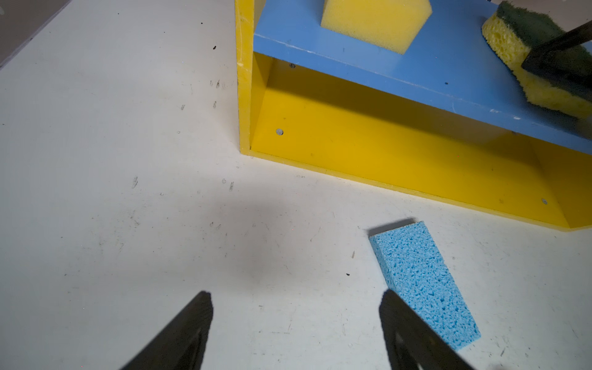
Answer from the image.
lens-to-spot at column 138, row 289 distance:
7.3 inches.
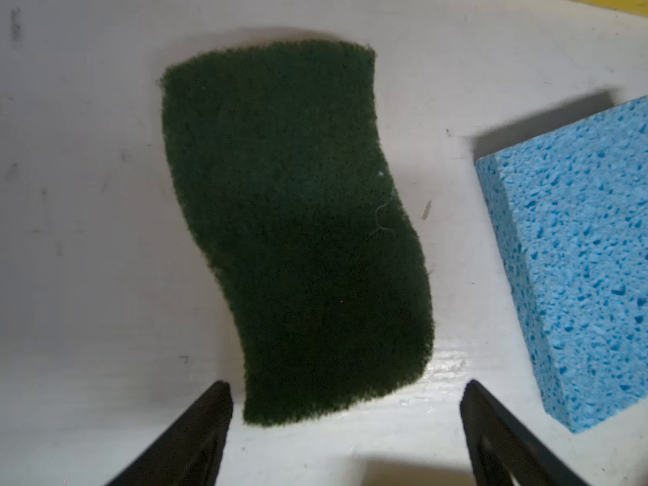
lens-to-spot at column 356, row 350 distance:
3.6 inches.
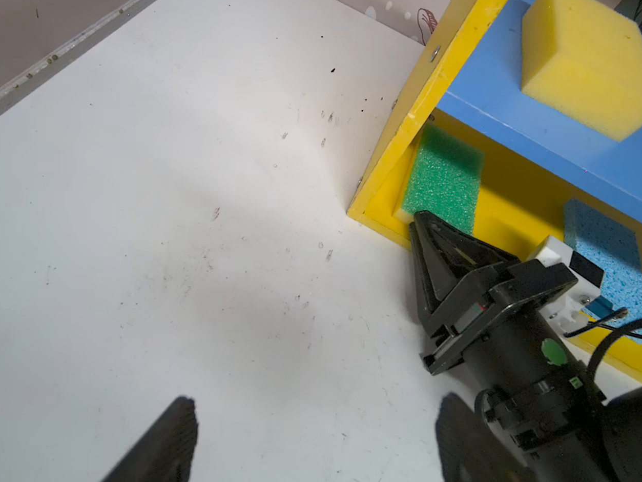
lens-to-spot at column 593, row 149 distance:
8.2 inches.
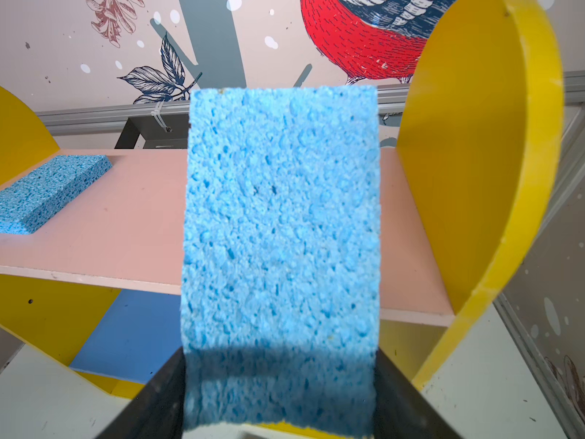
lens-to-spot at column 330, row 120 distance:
3.4 inches.
